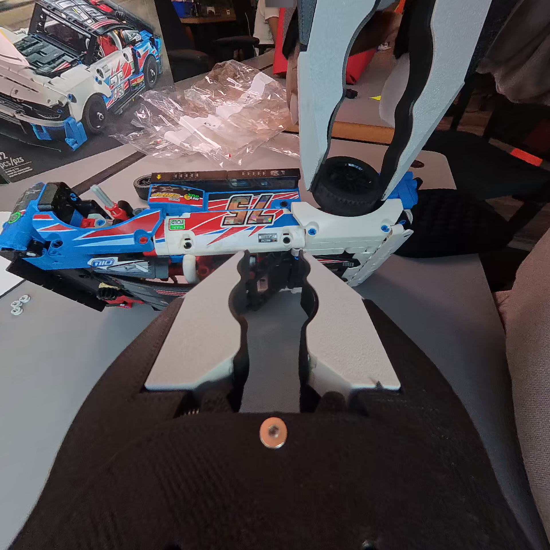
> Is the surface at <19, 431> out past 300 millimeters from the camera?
No
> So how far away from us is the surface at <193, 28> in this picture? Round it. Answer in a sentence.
The surface at <193, 28> lies at roughly 236 centimeters from the camera.
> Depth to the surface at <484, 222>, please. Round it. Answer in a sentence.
The camera sees the surface at <484, 222> at a depth of 30 centimeters.
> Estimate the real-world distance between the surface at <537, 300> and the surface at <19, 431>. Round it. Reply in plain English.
Straight-line distance, the surface at <537, 300> to the surface at <19, 431>: 41 centimeters.
